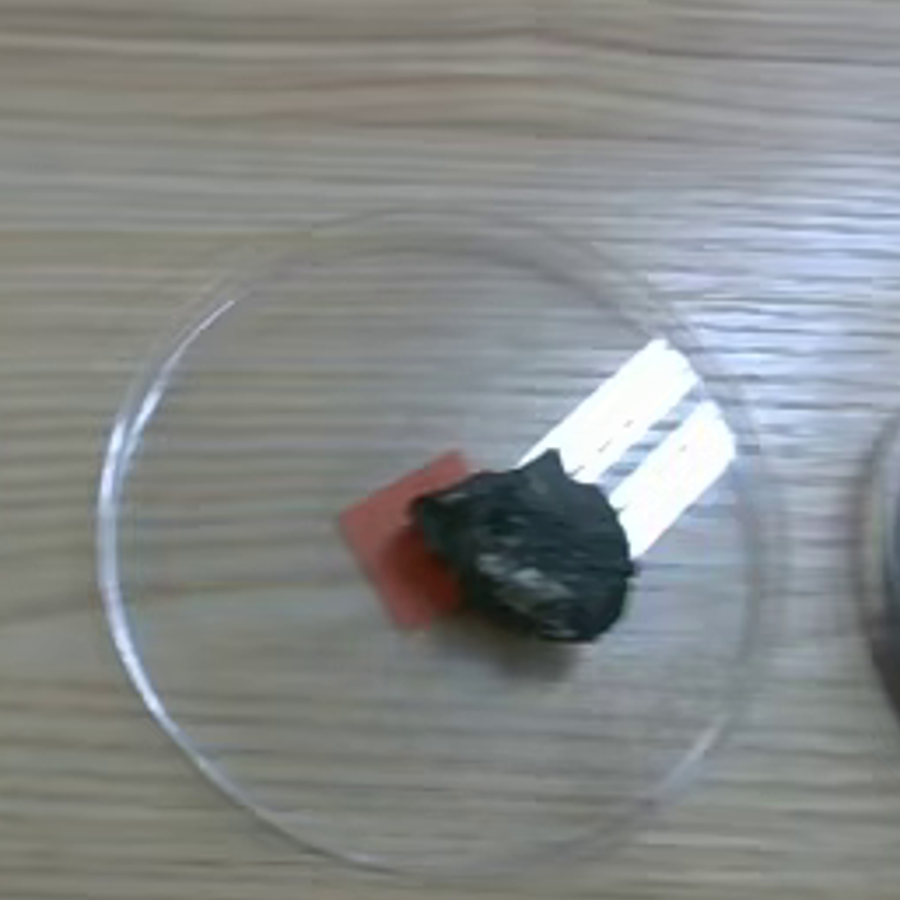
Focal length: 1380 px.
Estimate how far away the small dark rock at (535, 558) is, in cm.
18.3
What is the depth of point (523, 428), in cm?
20.3
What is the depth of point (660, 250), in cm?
21.6
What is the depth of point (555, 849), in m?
0.180
